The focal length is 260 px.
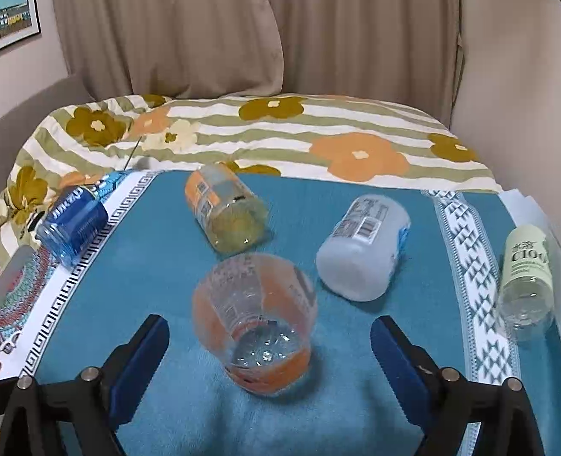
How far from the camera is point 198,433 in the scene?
133 millimetres

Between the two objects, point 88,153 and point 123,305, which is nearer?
point 123,305

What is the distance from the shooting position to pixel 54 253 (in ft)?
0.782

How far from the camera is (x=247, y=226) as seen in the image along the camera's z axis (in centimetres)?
23.6

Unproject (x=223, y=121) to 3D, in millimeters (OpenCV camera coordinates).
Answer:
(-214, -412, 939)

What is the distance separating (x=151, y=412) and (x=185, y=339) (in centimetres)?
6.8

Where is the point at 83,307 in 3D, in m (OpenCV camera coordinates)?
(-0.204, 0.079, 0.206)

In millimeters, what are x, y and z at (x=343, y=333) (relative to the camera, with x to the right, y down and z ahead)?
(49, 80, 186)

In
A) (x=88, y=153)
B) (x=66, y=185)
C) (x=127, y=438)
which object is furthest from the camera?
(x=88, y=153)

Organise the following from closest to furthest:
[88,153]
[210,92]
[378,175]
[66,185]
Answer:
[378,175] → [66,185] → [88,153] → [210,92]

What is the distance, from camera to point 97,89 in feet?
3.957

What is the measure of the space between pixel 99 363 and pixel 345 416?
20.5 centimetres

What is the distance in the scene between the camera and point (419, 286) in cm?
21.0

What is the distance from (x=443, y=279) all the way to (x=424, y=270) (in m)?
0.023

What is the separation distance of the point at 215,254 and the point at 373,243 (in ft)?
0.488

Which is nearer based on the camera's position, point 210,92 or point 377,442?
point 377,442

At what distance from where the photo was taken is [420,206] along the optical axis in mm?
285

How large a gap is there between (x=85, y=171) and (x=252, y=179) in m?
0.859

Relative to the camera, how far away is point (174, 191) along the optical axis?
13.05 inches

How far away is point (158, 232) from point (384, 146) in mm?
709

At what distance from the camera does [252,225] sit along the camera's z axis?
9.40 inches

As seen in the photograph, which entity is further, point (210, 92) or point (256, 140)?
point (210, 92)

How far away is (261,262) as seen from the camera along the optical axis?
128mm
